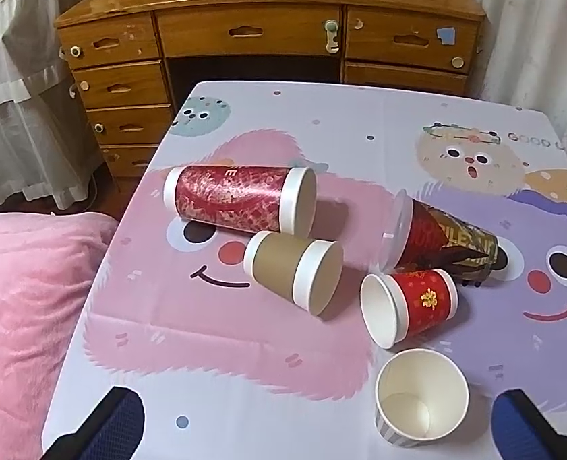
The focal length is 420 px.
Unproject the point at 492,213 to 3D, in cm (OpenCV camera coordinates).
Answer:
(30.2, -3.0, 55.1)

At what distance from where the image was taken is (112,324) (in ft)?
1.470

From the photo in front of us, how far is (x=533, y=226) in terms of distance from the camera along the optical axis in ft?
1.747

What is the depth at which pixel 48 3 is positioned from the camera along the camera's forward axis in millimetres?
1282

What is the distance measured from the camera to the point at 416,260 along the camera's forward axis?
42.7cm

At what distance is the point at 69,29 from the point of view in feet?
4.114

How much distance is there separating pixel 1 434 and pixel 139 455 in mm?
339

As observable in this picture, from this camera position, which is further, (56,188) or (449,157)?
(56,188)

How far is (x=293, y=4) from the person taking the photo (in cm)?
113.4

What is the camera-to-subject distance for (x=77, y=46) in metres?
1.303

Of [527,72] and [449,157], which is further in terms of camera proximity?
[527,72]

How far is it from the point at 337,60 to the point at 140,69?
0.689m

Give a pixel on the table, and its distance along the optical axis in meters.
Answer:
[263, 444], 0.357 meters

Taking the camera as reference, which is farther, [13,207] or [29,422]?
[13,207]

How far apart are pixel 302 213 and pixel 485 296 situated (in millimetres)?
244

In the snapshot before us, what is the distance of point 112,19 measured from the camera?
48.15 inches

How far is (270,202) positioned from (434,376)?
24.9 cm

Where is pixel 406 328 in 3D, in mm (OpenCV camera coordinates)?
(117, 93, 376)
